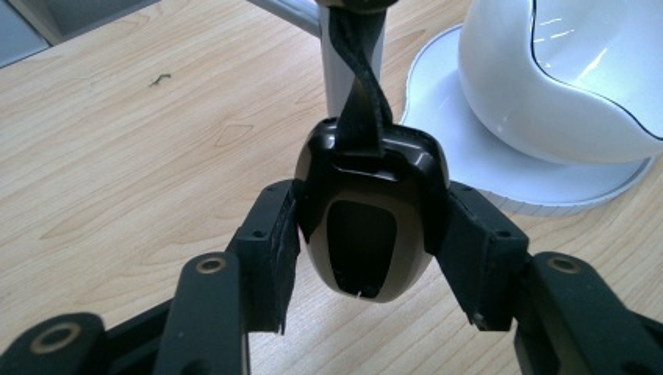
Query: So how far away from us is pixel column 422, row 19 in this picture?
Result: 29.7 cm.
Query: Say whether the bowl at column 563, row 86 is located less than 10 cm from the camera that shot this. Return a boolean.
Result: False
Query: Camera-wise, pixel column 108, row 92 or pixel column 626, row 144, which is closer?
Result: Pixel column 626, row 144.
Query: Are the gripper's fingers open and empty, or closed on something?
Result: Closed on something
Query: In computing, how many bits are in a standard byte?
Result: Eight
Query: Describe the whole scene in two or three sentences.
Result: A black gripper holds a glossy, rounded black and brownish-grey object with a dark strap above a light wood-grain surface. A white bowl with a dark line along its rim sits on a white plate at the upper right. A grey metal post stands behind the held object.
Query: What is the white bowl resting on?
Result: A white plate
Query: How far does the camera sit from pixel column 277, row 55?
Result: 28.5 cm.
